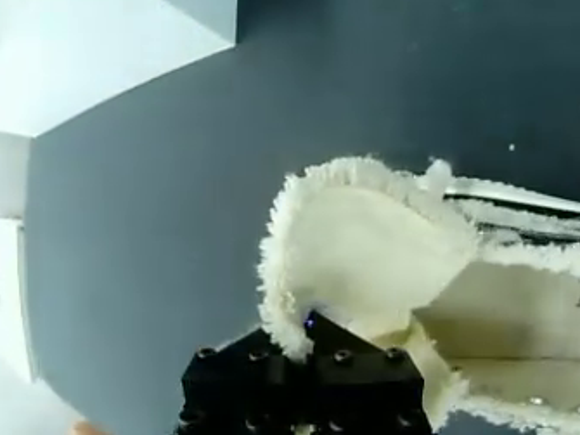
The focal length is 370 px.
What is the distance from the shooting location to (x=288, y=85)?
23.4 cm

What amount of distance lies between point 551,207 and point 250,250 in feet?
0.612

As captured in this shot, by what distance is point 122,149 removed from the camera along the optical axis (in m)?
0.317

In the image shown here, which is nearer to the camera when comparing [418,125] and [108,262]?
[418,125]

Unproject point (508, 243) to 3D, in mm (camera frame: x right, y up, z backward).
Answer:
(112, -15, -165)

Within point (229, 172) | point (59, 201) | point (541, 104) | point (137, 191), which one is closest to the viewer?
point (541, 104)

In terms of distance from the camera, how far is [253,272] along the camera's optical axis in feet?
0.796

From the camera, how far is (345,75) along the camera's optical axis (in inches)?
8.45

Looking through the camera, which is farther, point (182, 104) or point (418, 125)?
point (182, 104)

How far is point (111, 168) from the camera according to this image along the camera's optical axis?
1.065 feet

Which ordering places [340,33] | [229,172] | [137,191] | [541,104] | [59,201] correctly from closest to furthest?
[541,104], [340,33], [229,172], [137,191], [59,201]

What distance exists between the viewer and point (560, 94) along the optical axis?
0.499 feet

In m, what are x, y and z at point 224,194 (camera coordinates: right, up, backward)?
(-0.046, 0.016, -0.256)

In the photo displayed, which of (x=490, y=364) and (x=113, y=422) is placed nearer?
(x=490, y=364)

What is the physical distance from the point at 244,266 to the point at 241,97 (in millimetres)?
118

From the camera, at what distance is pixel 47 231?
15.74 inches

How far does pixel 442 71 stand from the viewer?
0.186m

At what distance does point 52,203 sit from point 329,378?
1.449 feet

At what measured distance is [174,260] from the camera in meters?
0.279

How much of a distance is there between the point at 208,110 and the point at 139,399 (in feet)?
0.911

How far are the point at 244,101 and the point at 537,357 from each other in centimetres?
24.9

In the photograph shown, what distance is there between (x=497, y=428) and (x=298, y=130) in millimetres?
224

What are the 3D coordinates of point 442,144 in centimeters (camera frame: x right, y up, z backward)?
(8.4, 3.9, -18.6)
